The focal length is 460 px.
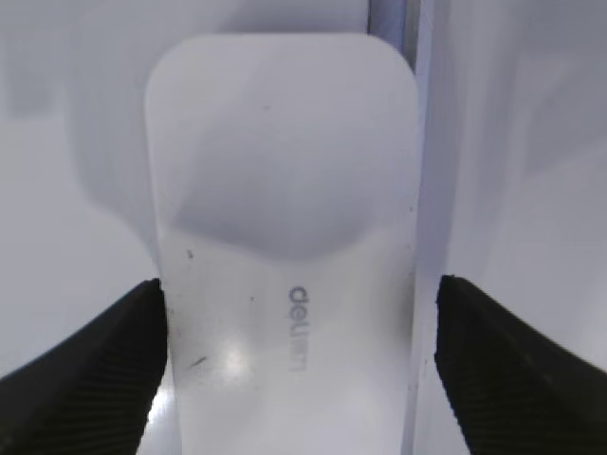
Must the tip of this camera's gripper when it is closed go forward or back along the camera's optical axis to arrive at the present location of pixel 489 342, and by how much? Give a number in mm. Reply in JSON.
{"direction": "back", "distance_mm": 29}

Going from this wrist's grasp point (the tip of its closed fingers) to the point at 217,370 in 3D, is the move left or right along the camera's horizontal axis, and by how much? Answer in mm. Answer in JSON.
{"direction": "left", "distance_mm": 20}

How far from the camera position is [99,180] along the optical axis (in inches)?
4.94

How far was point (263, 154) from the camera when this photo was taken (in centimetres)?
10.3

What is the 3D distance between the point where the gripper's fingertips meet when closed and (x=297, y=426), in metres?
0.031

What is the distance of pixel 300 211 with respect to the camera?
107 mm

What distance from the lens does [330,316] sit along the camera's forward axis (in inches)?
4.49

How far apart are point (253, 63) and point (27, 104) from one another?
0.201 feet

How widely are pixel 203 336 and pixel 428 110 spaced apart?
94 mm

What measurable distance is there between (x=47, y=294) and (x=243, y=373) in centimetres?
6.2

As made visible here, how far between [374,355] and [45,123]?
0.336 feet

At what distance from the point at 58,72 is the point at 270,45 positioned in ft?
0.184

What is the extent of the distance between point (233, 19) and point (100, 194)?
0.058 metres

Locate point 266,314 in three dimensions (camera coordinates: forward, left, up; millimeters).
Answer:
(111, 9, -25)

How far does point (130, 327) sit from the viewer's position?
0.314ft

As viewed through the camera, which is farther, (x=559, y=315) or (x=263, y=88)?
(x=559, y=315)

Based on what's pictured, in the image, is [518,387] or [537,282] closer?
[518,387]

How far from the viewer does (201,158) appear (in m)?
0.101

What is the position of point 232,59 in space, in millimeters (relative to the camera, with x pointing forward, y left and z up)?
(98, 15, 32)

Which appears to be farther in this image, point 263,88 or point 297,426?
point 297,426

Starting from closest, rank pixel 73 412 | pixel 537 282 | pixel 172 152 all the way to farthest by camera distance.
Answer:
pixel 73 412 < pixel 172 152 < pixel 537 282

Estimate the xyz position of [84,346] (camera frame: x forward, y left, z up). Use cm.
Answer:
(8.5, 4.0, -2.5)

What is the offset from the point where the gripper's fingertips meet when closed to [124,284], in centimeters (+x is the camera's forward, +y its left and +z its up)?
(1.4, 5.1, 0.4)

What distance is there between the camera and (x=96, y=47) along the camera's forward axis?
11.6cm

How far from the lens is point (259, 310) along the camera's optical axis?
0.361 feet

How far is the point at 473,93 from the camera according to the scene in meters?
0.146

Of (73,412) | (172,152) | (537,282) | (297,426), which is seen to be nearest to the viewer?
(73,412)
